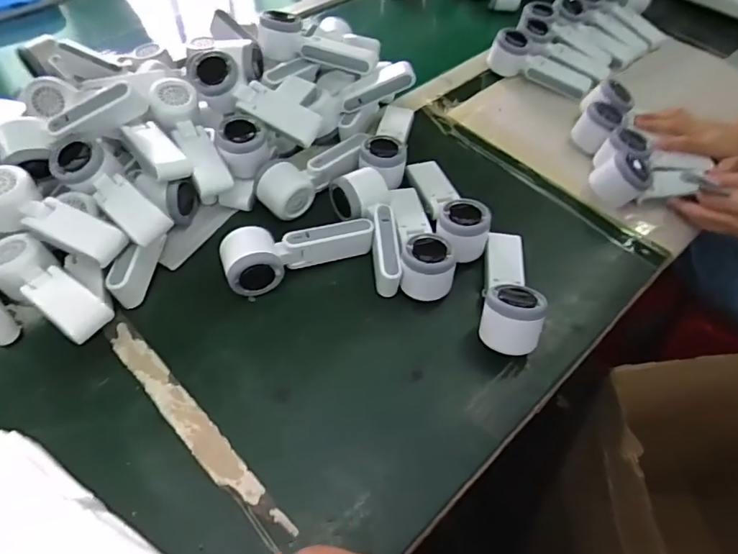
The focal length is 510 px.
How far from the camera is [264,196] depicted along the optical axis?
0.603m

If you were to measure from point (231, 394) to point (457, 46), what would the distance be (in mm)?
888

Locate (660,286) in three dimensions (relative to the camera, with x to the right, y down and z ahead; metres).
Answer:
(0.504, 0.017, 0.888)

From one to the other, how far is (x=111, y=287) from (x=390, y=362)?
11.29 inches

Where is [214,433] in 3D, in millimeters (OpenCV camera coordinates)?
(-139, 141, 464)

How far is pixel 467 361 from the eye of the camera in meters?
0.517

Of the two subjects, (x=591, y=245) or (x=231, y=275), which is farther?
(x=591, y=245)

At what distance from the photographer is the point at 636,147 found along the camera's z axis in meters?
0.648

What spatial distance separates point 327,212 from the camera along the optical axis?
64.7 cm

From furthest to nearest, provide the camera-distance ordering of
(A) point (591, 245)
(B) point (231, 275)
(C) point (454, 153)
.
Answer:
(C) point (454, 153), (A) point (591, 245), (B) point (231, 275)

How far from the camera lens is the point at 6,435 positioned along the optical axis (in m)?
0.427

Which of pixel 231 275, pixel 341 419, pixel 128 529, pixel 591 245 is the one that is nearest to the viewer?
pixel 128 529

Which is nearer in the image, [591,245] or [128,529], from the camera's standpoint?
[128,529]

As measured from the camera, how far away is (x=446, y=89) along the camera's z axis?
811 millimetres

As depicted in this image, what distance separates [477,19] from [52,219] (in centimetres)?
85.8

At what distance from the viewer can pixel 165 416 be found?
1.546 feet

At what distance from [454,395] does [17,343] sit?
0.430m

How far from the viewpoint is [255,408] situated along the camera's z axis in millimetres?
482

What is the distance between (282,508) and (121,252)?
0.298 metres

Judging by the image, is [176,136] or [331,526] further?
[176,136]

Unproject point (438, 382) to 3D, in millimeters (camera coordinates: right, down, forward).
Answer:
(68, 103, 503)

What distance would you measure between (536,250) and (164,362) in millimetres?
459

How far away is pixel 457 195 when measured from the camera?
623 millimetres
